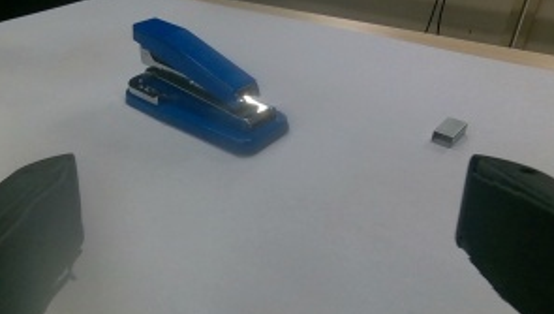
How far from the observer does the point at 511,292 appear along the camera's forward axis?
0.265ft

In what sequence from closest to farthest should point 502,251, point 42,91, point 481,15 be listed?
point 502,251 < point 42,91 < point 481,15

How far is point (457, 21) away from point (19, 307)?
5.162 feet

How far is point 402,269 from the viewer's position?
7.40 inches

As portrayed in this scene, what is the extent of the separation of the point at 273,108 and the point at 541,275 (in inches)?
8.39

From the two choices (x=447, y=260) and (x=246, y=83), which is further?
(x=246, y=83)

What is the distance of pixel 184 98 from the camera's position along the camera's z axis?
28.7 centimetres

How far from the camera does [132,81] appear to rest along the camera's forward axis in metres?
0.311

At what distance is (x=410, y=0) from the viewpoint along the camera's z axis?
4.728 ft

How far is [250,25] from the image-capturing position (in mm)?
475

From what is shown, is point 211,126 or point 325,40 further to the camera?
point 325,40

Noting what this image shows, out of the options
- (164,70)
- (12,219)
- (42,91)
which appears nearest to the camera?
(12,219)

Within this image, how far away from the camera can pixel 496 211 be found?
0.264 feet

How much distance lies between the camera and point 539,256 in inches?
2.92

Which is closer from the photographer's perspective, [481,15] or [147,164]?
[147,164]

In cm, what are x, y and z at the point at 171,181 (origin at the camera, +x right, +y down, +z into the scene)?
(-6.2, 1.4, 23.5)

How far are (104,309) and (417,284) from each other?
13.2 centimetres

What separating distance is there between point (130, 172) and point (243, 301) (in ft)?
0.377

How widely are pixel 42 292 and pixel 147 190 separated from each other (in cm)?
16.3

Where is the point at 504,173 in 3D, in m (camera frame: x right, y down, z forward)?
(0.042, 0.003, 0.081)

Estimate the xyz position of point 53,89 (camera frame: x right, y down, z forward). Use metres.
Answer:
(-0.196, -0.059, 0.336)

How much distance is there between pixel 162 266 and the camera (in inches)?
7.25

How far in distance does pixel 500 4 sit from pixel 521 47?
0.155 meters
